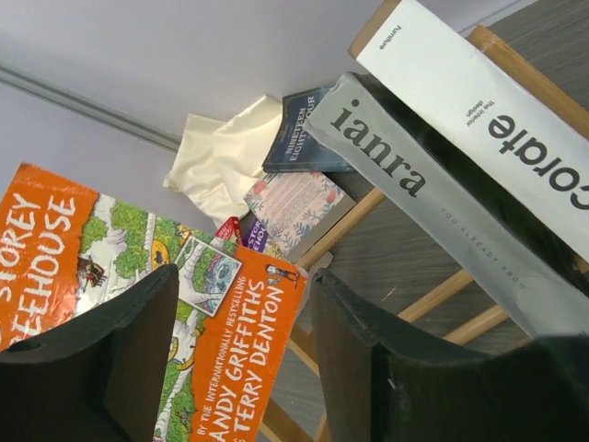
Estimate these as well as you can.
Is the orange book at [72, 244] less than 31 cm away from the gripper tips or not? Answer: yes
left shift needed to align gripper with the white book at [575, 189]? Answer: no
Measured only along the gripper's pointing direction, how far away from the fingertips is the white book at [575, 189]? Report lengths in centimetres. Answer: 4.9
